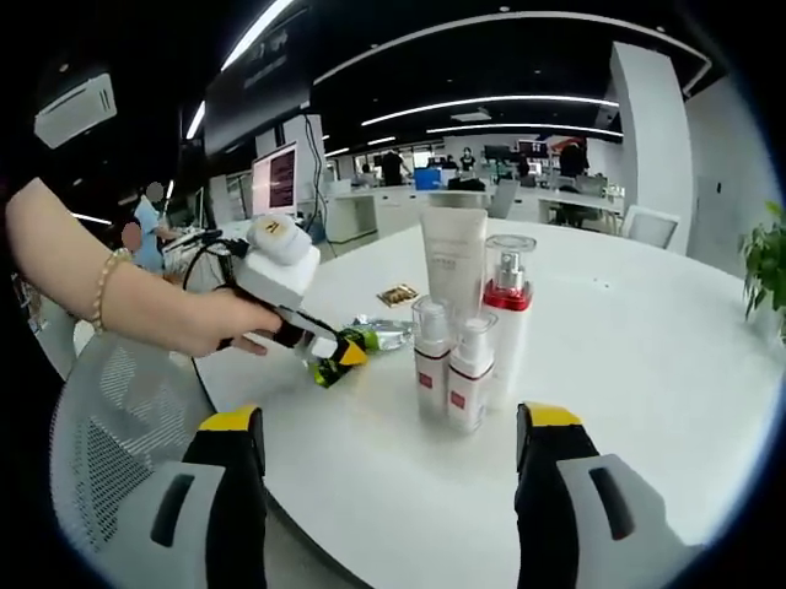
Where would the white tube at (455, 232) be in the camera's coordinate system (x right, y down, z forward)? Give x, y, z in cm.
(5.3, -5.1, 20.0)

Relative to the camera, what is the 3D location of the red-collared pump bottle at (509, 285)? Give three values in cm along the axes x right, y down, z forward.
(8.9, -0.8, 17.9)

